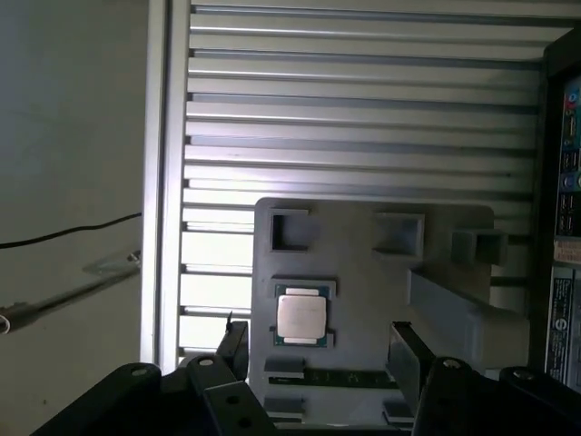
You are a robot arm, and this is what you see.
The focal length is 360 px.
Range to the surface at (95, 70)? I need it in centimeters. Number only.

116.5

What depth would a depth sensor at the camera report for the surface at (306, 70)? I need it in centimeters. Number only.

32.7

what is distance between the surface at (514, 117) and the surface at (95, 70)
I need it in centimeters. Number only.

125.8

